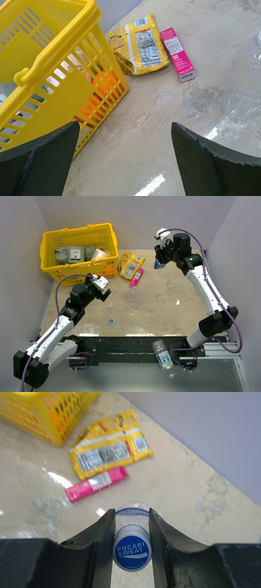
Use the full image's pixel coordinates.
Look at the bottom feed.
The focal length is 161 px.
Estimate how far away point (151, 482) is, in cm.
49.7
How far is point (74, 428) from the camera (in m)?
0.484
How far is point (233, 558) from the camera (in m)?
0.032
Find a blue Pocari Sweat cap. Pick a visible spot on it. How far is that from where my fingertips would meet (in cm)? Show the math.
Where the fingertips would meet: pixel (132, 511), depth ≈ 14.9 cm
Blue Pocari Sweat cap: pixel (131, 552), depth ≈ 11.4 cm
Ahead = object depth - fingertip depth = 11.4 - 14.9 = -3.5 cm
Right of the fingertips ≈ 0.0 cm
Down from the fingertips ≈ 2.5 cm
Distance = √(ahead² + right² + down²) = √((-3.5)² + 0.0² + 2.5²) = 4.3 cm
